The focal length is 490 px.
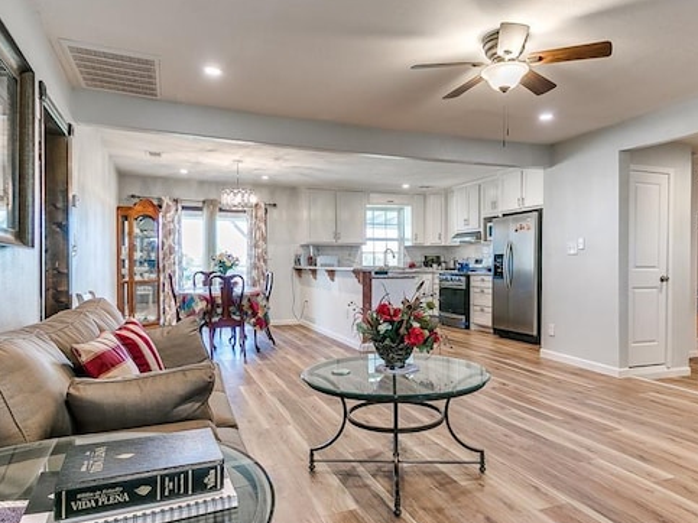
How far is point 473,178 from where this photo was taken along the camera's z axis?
7535mm

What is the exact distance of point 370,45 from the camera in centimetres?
293

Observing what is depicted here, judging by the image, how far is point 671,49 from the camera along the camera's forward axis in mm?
2884

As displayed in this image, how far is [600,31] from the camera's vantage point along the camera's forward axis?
2.65m

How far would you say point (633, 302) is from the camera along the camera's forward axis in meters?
4.53

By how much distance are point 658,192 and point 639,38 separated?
241cm

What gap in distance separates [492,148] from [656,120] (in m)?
1.56

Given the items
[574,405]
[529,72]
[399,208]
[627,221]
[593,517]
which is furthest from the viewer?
[399,208]

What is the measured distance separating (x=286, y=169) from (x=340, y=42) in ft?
13.2

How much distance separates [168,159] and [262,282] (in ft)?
8.31

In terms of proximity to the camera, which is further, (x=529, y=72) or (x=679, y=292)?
(x=679, y=292)

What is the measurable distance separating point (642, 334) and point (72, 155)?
5002mm

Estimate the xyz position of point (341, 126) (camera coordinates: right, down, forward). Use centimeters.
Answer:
(-6, -124, 457)

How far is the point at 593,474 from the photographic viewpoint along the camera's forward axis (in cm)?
243

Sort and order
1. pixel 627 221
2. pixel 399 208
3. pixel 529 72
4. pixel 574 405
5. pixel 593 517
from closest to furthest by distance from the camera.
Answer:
1. pixel 593 517
2. pixel 529 72
3. pixel 574 405
4. pixel 627 221
5. pixel 399 208

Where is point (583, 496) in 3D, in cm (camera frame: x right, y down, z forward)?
(109, 109, 221)

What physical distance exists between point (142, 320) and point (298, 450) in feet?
17.6

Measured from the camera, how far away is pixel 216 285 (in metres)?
7.11

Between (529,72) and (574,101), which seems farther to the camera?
(574,101)

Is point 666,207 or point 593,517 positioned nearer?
point 593,517

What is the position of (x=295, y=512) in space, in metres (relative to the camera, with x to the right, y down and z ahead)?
(-0.23, 1.10, 2.17)

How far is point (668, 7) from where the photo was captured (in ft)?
7.89

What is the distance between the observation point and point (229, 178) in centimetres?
776
